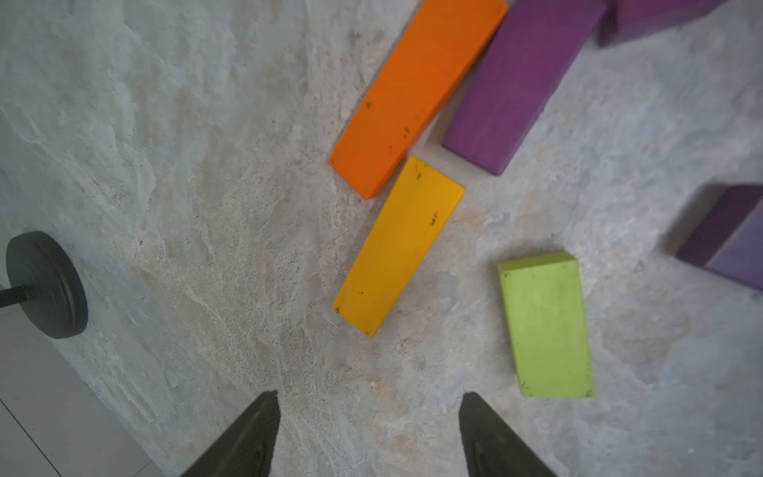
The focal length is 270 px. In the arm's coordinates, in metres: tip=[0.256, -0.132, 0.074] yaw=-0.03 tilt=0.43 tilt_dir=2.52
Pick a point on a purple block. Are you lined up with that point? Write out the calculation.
Purple block: pixel (544, 30)
Where the gripper would land: (410, 318)
Offset right in the image ≈ 0.048 m
Offset up in the image ≈ 0.121 m
Image right, in the arm's axes = (cos(yaw), sin(yaw)) = (cos(-0.03), sin(-0.03)) = (1.000, -0.030)
Image up, in the arm's axes = (-sin(yaw), cos(yaw)) = (0.030, 1.000)
Move = offset right × image right + offset up × image up = 0.048 × (1.000, -0.030) + 0.121 × (0.030, 1.000) = (0.052, 0.120) m
Goal = tip + move = (0.256, -0.132) + (0.052, 0.120) = (0.308, -0.012) m
Length of the move = √(0.052² + 0.120²) = 0.131 m
Lined up (within 0.02 m)? 0.131 ≥ 0.02, so no
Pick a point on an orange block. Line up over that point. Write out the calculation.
Orange block: pixel (449, 33)
Where the gripper would land: (410, 318)
Offset right in the image ≈ 0.015 m
Offset up in the image ≈ 0.126 m
Image right, in the arm's axes = (cos(yaw), sin(yaw)) = (cos(-0.03), sin(-0.03)) = (1.000, -0.030)
Image up, in the arm's axes = (-sin(yaw), cos(yaw)) = (0.030, 1.000)
Move = offset right × image right + offset up × image up = 0.015 × (1.000, -0.030) + 0.126 × (0.030, 1.000) = (0.019, 0.126) m
Goal = tip + move = (0.256, -0.132) + (0.019, 0.126) = (0.275, -0.006) m
Length of the move = √(0.019² + 0.126²) = 0.127 m
Lined up already (within 0.02 m)? 0.127 ≥ 0.02, so no
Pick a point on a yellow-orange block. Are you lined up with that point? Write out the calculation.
Yellow-orange block: pixel (425, 196)
Where the gripper would land: (410, 318)
Offset right in the image ≈ 0.008 m
Offset up in the image ≈ 0.065 m
Image right, in the arm's axes = (cos(yaw), sin(yaw)) = (cos(-0.03), sin(-0.03)) = (1.000, -0.030)
Image up, in the arm's axes = (-sin(yaw), cos(yaw)) = (0.030, 1.000)
Move = offset right × image right + offset up × image up = 0.008 × (1.000, -0.030) + 0.065 × (0.030, 1.000) = (0.010, 0.065) m
Goal = tip + move = (0.256, -0.132) + (0.010, 0.065) = (0.266, -0.067) m
Length of the move = √(0.010² + 0.065²) = 0.066 m
Lined up (within 0.02 m)? 0.066 ≥ 0.02, so no
